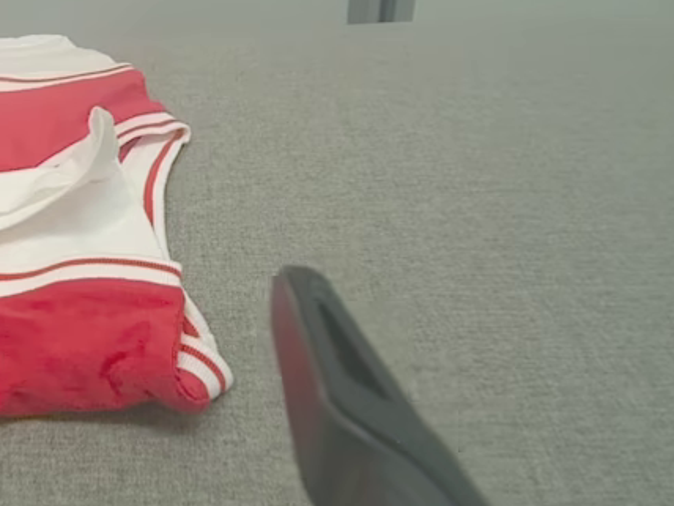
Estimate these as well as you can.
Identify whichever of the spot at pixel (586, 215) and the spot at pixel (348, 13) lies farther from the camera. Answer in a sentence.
That's the spot at pixel (348, 13).
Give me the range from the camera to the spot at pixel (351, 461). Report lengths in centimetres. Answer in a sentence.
The spot at pixel (351, 461) sits about 8 cm away.
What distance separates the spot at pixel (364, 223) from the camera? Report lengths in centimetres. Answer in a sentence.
It's 30 cm away.
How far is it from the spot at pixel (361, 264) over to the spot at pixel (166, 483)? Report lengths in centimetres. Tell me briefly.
11 cm or so.
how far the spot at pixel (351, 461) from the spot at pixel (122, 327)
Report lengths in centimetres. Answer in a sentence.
They're about 14 cm apart.
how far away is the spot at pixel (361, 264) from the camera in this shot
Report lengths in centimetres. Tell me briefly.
Approximately 29 cm.
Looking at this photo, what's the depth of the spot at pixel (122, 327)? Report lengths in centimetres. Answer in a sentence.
The camera is 22 cm from the spot at pixel (122, 327).
